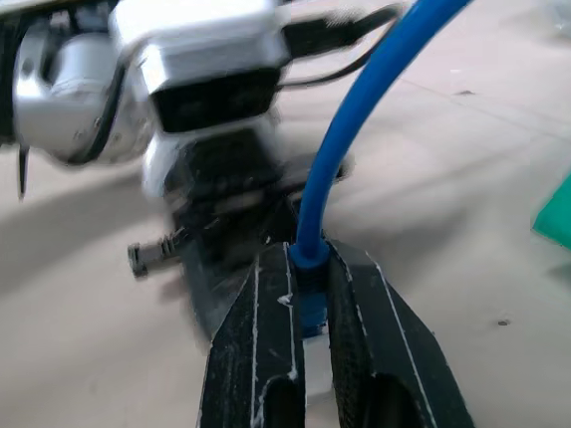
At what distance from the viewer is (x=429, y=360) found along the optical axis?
62 millimetres

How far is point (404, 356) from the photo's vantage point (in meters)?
0.062

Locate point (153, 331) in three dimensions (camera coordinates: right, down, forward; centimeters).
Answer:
(-5.4, 4.9, 15.9)

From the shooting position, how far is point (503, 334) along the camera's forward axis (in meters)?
0.139

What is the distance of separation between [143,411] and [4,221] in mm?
180

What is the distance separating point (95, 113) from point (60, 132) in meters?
0.022

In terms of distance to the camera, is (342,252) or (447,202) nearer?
(342,252)

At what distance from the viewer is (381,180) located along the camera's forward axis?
22.2cm

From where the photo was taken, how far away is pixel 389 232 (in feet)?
0.620

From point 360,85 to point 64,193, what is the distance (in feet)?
0.810

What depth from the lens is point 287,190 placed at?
159 millimetres

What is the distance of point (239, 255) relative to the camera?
15.9 cm

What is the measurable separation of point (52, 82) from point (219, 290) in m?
0.135

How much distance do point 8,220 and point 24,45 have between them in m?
0.115

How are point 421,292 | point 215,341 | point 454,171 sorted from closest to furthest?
point 215,341, point 421,292, point 454,171

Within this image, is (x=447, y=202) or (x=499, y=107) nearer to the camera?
(x=447, y=202)

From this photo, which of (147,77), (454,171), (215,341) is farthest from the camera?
(454,171)

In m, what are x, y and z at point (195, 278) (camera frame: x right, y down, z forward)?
(-0.034, 0.025, 0.149)

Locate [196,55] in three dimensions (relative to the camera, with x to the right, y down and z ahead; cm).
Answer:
(-2.6, -4.6, 11.4)

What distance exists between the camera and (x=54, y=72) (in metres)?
0.187

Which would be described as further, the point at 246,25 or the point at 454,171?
the point at 454,171

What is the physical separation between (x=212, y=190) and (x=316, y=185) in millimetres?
79

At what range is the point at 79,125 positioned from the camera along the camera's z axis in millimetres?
193
